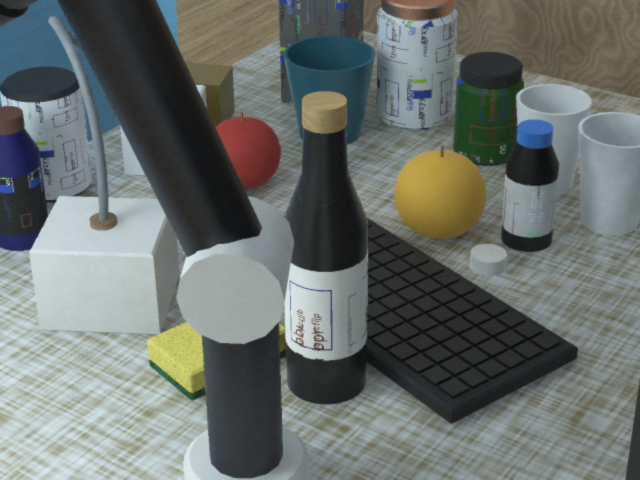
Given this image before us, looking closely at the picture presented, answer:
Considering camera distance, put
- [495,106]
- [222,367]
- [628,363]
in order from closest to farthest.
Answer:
[222,367] < [628,363] < [495,106]

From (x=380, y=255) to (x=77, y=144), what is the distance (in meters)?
0.312

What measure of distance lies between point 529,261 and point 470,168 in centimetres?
9.5

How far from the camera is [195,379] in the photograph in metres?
0.963

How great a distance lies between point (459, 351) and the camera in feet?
3.258

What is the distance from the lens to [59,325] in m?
1.046

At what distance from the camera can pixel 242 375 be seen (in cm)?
80.2

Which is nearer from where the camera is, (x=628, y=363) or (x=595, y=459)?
(x=595, y=459)

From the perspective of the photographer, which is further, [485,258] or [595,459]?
[485,258]

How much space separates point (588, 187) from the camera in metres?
1.159

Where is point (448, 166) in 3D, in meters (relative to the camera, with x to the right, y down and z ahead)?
(0.111, -0.063, 1.132)

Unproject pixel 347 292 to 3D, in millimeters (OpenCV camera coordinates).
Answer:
(19, 37, 921)

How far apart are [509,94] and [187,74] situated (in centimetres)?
58.1

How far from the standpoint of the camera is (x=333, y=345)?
939 mm

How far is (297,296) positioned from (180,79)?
25.1 cm

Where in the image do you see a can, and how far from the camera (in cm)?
[53,126], 119.2 cm

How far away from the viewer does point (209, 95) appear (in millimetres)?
1343

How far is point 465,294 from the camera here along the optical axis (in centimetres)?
106.4
